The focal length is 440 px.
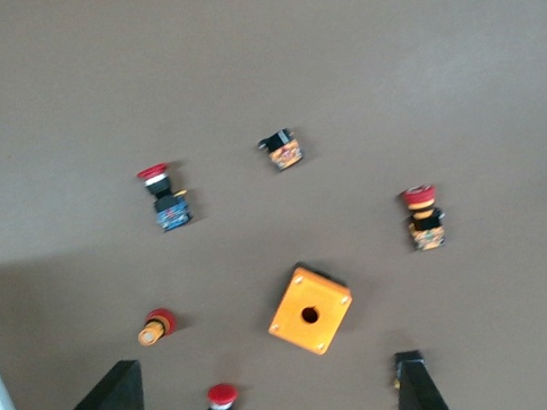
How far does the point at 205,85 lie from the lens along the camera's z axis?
54.2cm

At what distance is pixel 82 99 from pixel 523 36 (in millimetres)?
534

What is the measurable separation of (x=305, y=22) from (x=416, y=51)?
13.5cm

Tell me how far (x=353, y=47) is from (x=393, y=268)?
0.277 metres

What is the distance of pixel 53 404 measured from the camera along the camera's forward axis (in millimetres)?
618

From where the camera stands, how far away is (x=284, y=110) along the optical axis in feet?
1.764

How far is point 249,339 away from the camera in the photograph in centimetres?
58.1

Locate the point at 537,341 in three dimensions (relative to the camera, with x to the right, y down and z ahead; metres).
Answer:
(0.351, 0.181, 0.547)

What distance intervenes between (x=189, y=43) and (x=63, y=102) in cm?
17.1

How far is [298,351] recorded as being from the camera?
22.73 inches

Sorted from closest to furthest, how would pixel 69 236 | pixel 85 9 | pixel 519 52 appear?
pixel 519 52, pixel 85 9, pixel 69 236

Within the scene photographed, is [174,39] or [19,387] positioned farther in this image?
[19,387]

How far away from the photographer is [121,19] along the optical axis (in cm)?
54.1

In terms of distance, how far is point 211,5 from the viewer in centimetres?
53.0

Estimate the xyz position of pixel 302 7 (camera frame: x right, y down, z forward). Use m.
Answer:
(0.035, -0.230, 0.520)

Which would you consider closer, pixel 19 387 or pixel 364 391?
pixel 364 391

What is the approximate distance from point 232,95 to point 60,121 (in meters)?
0.215

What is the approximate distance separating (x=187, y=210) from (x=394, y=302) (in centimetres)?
29.0

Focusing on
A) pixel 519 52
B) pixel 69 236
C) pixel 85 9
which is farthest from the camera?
pixel 69 236

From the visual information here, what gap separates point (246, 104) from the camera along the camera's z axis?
541mm

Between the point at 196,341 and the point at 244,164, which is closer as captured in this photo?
the point at 244,164

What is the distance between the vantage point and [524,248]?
1.747 feet

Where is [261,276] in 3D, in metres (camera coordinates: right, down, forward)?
(-0.015, 0.093, 0.568)
